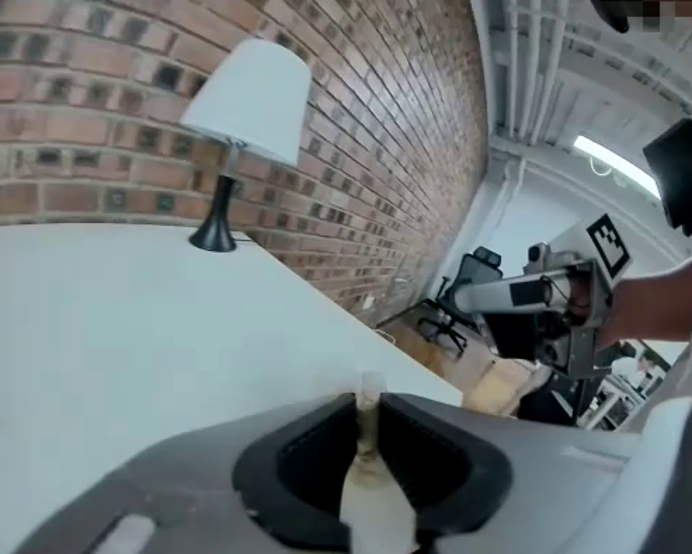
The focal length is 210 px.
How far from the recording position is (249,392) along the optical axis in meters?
0.155

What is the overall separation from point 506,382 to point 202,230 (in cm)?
286.4

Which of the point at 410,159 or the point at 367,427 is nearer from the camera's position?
the point at 367,427

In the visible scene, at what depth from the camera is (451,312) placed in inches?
80.28

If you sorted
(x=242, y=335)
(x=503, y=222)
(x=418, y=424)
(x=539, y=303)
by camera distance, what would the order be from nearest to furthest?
(x=418, y=424) < (x=539, y=303) < (x=242, y=335) < (x=503, y=222)

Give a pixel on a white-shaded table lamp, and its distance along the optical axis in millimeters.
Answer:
(250, 111), 251 millimeters

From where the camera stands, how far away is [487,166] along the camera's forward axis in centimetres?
254.6

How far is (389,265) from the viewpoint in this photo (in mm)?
1414

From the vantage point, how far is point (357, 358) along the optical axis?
25.0 centimetres

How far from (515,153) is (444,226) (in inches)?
56.90

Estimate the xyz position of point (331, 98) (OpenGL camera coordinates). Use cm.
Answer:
(-4.7, 51.3, -51.4)

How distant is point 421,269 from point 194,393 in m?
2.239

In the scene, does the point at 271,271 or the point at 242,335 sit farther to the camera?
the point at 271,271

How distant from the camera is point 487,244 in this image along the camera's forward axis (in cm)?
265.6

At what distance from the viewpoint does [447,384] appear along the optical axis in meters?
0.259

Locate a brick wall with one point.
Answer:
[115,63]

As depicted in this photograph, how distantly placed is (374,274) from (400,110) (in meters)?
0.880

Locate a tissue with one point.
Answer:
(364, 476)

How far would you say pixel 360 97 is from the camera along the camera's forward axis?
0.575 metres

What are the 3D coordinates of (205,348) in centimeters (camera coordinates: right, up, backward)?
(-13.3, -6.5, -17.5)
